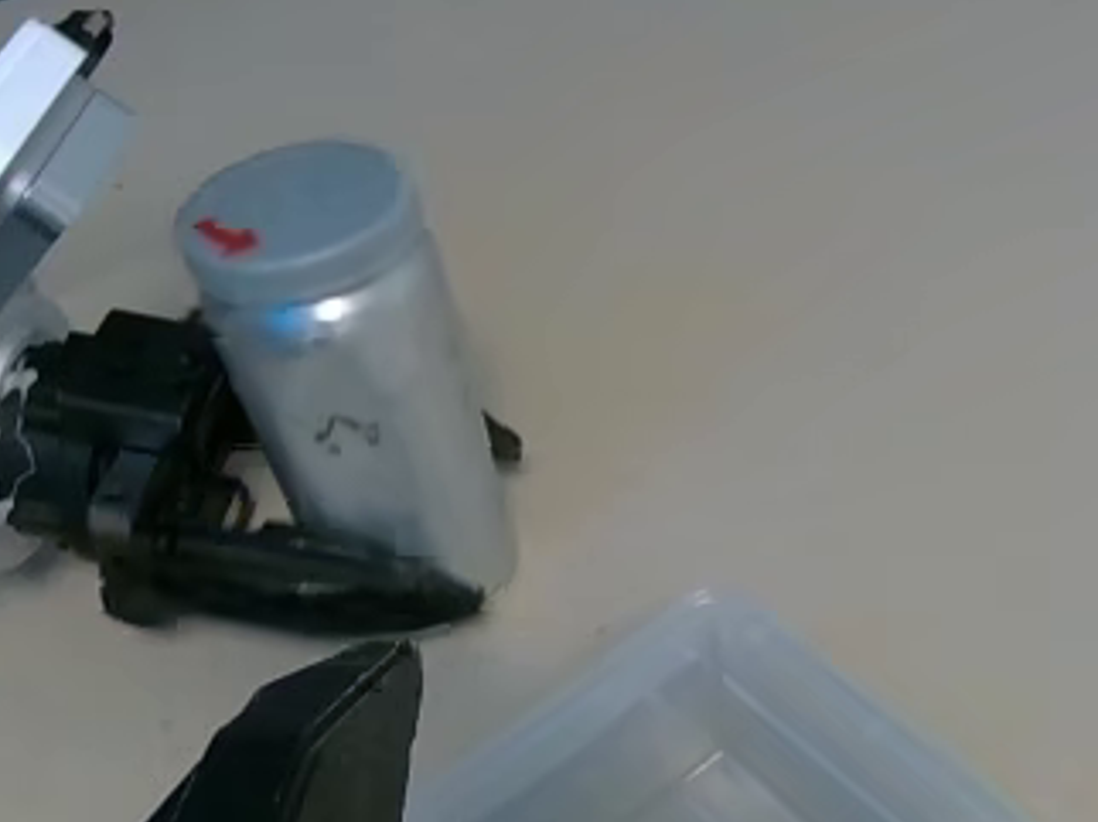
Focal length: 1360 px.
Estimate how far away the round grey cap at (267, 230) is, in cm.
28.5
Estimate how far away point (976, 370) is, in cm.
42.1
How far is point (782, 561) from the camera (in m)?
0.372
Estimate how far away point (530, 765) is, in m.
0.293
